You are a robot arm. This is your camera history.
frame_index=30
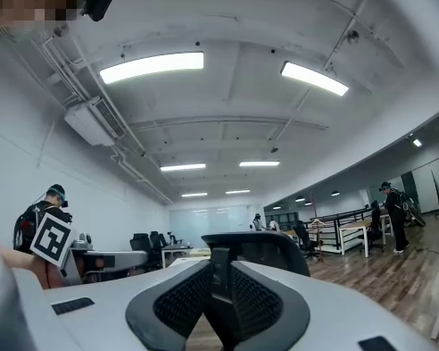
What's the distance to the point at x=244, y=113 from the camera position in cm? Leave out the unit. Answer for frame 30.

282

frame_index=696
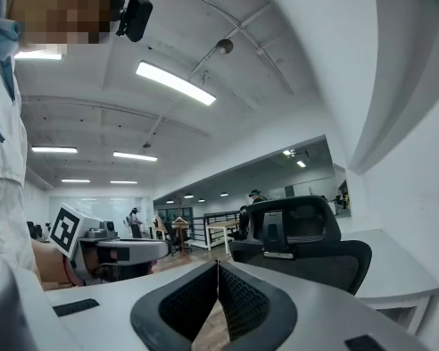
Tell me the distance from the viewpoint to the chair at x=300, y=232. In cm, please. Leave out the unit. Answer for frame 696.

37

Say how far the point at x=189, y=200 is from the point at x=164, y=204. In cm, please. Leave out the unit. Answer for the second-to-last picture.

122

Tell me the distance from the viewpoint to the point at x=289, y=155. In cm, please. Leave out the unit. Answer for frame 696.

465

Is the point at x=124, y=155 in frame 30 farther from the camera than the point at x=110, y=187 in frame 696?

nope

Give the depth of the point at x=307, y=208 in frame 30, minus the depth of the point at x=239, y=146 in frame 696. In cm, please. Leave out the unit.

205

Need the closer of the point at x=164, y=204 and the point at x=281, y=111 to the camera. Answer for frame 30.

point at x=281, y=111

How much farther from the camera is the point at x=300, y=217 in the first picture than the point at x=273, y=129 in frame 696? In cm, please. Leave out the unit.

287

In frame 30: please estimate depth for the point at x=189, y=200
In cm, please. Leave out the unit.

583

